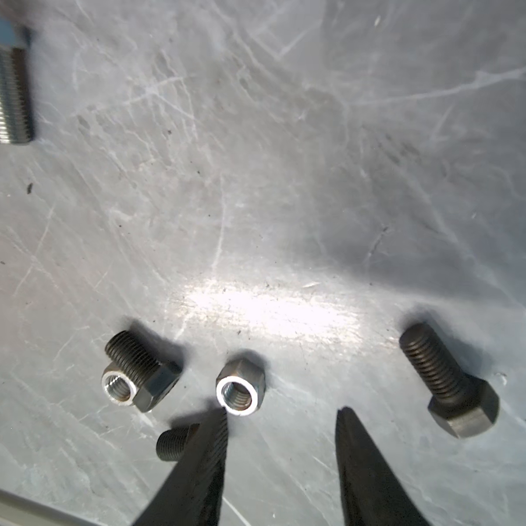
How far would my fingertips travel in a straight line to get to the lone black bolt at <449, 382>? Answer: About 7.3 centimeters
Estimate how far the silver nut at <239, 389> sits to the left or right of the gripper tips. Answer: Left: 2.1 centimeters
From the tips of the fingers, how far forward along the approach axis is the silver nut at <239, 389>? Answer: About 4.9 centimeters
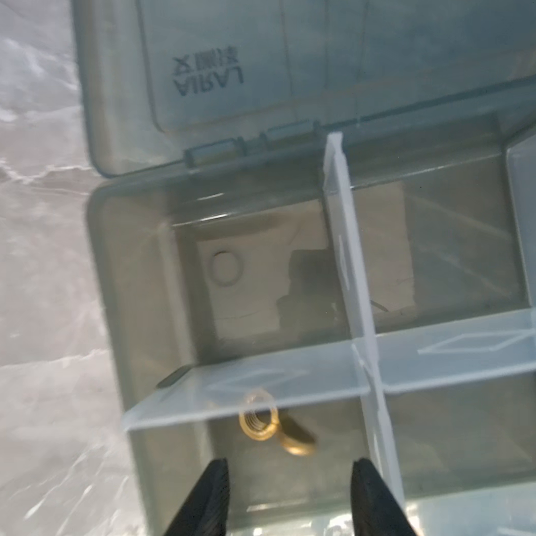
How far would my fingertips travel in a straight line to get to the brass wing nut at <276, 427>? Answer: About 5.2 centimeters
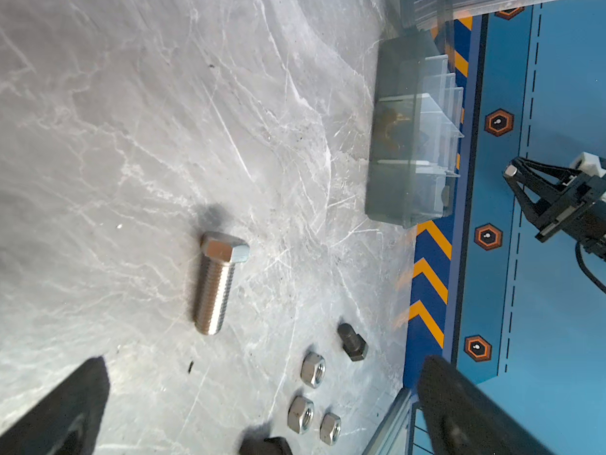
How far would my fingertips travel in a straight line to get to the long silver screw at <219, 288>? Answer: About 8.6 centimeters
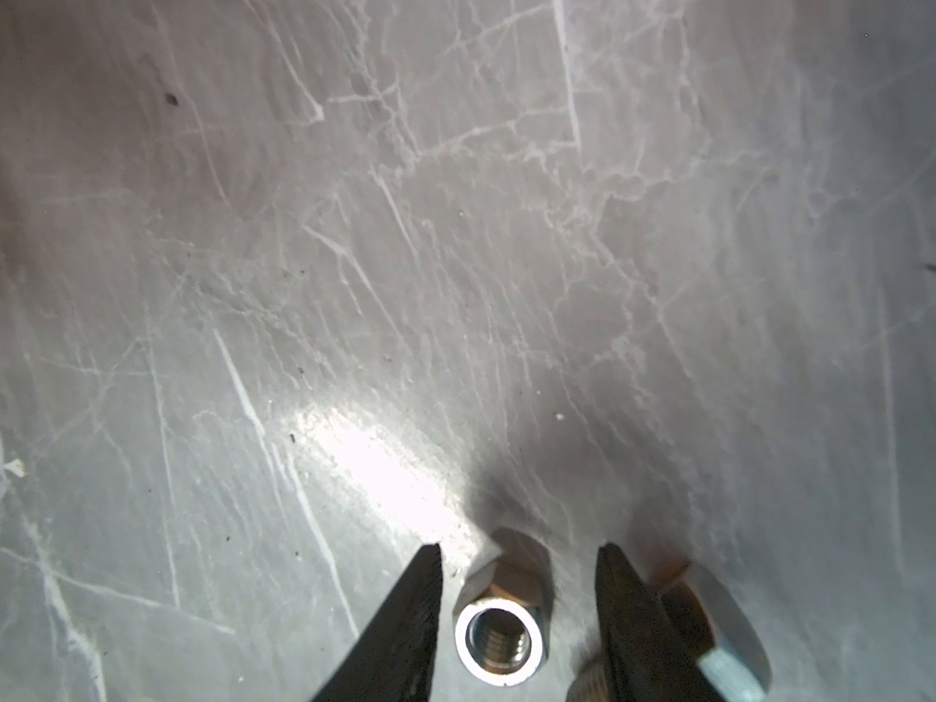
How far would my fingertips travel in a straight line to get to the silver nut at <499, 638>? Answer: About 2.5 centimeters
